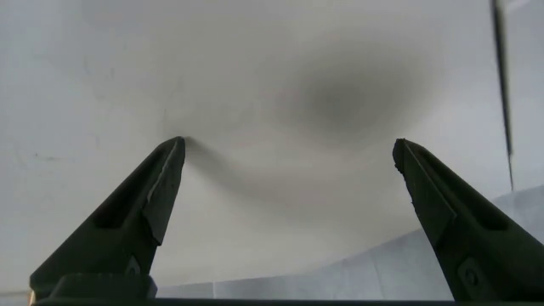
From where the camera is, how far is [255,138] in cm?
17.1

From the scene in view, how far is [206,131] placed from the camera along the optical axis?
0.165m

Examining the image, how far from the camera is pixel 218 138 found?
168mm

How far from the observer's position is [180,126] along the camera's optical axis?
160mm

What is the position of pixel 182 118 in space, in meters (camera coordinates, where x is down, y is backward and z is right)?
(-0.019, -0.158, -0.051)

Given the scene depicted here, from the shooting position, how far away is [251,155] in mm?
176

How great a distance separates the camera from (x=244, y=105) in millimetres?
157

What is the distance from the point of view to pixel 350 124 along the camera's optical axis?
6.56 inches

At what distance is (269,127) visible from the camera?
0.167 metres

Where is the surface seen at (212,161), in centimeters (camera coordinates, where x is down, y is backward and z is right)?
(0.6, -17.5, -3.7)

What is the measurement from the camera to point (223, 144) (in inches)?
6.70

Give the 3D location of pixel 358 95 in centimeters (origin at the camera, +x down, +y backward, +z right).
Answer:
(-3.2, -15.6, 4.9)
